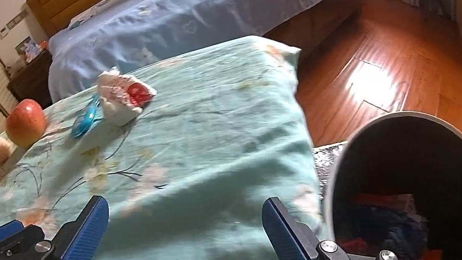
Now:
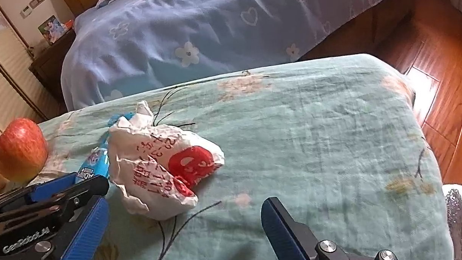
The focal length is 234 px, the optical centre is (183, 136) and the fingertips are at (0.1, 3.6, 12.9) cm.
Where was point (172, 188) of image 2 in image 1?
[128, 100]
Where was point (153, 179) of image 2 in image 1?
[119, 95]
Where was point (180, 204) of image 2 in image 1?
[131, 110]
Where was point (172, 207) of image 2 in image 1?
[128, 114]
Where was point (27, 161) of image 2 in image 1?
[33, 126]
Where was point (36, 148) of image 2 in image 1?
[40, 119]
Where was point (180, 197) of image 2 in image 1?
[132, 106]
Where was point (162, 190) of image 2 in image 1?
[122, 101]
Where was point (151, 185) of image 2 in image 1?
[117, 98]
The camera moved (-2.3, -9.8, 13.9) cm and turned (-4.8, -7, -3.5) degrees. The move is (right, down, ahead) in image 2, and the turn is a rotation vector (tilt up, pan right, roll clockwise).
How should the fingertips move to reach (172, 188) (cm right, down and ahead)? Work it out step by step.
Match in image 1: (128, 100)
Lens distortion: small
Without the rotation = (128, 100) rotated by (4.8, 7, 3.5) degrees = (160, 78)
Disparity in y = 78 - 188 = -110 px
Pixels from centre = 78 - 136 = -58 px
Depth = (focal length * move down - pixels from centre * move ahead) / disparity = (234 * (-9.8) - (-58) * 13.9) / (-110) = (-2293.2 - (-806.2)) / (-110) = -1487 / (-110) = 13.5 cm
Right of the camera = (x - centre x) * depth / focal length = (172 - 183) * 13.5 / 234 = -0.6 cm
Down from the camera = (y - centre y) * depth / focal length = (188 - 136) * 13.5 / 234 = 3.0 cm
Offset = (right, down, depth) - fingertips = (-0.6, 3.0, 13.5) - (0.1, 3.6, 12.9) = (-0.7, -0.6, 0.6) cm
Is that point where the fingertips would close? maybe
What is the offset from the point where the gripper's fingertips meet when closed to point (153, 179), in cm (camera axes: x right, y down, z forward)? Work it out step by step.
Match in image 1: (119, 95)
Lens distortion: small
Without the rotation = (119, 95) rotated by (4.8, 7, 3.5) degrees = (151, 73)
Disparity in y = 73 - 179 = -106 px
Pixels from centre = 73 - 136 = -63 px
Depth = (focal length * move down - pixels from centre * move ahead) / disparity = (234 * (-9.8) - (-63) * 13.9) / (-106) = (-2293.2 - (-875.7)) / (-106) = -1417.5 / (-106) = 13.4 cm
Right of the camera = (x - centre x) * depth / focal length = (153 - 183) * 13.4 / 234 = -1.7 cm
Down from the camera = (y - centre y) * depth / focal length = (179 - 136) * 13.4 / 234 = 2.5 cm
Offset = (right, down, depth) - fingertips = (-1.7, 2.5, 13.4) - (0.1, 3.6, 12.9) = (-1.8, -1.1, 0.5) cm
Is that point where the fingertips would close? maybe
